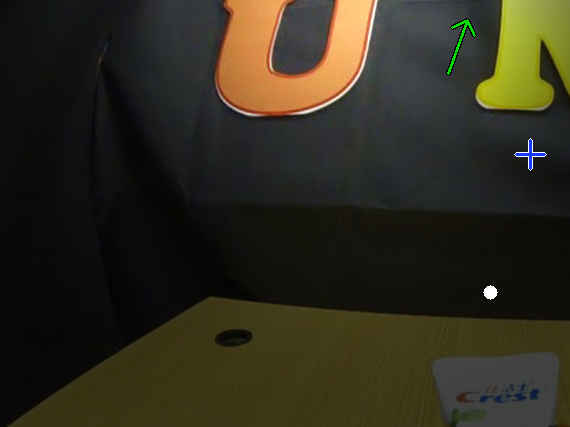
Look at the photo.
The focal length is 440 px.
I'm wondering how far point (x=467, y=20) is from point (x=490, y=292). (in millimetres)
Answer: 479 mm or so.
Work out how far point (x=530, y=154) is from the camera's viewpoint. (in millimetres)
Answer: It's 533 mm away.
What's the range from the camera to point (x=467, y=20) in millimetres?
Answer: It's about 559 mm away.
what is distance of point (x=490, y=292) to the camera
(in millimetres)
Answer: Roughly 568 mm.
